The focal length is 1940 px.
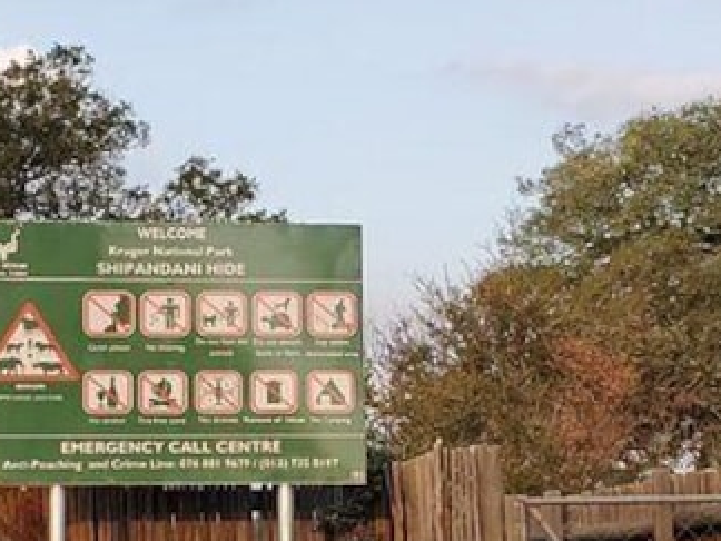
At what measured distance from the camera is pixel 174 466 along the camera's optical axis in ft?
33.5

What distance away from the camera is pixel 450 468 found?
9555 mm

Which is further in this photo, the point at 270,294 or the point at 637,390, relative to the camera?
the point at 637,390

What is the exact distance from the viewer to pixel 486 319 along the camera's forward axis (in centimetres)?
2044

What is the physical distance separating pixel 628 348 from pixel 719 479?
10799 mm

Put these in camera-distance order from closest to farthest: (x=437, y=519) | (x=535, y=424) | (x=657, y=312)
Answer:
(x=437, y=519) → (x=535, y=424) → (x=657, y=312)

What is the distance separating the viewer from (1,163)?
29273mm

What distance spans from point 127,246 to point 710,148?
19598mm

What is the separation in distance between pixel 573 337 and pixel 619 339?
73cm

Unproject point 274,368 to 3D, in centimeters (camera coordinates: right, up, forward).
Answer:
(-46, -52, 1036)

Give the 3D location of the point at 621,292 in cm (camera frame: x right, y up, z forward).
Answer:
(340, -29, 2526)

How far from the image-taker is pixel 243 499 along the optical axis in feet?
36.9

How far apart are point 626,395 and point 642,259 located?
545 cm

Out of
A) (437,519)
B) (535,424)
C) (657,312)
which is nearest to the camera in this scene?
(437,519)

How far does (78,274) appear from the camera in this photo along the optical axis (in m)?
10.3

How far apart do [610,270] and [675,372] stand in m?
5.41

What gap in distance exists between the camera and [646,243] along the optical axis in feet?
87.9

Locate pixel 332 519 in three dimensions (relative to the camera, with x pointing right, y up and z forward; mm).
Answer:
(-158, -1420, 10986)

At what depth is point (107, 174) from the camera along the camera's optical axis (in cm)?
3041

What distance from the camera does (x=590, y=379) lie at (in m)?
20.6

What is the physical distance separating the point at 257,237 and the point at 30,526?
8.44ft

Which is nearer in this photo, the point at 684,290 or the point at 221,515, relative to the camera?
the point at 221,515

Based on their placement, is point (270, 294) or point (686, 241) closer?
point (270, 294)
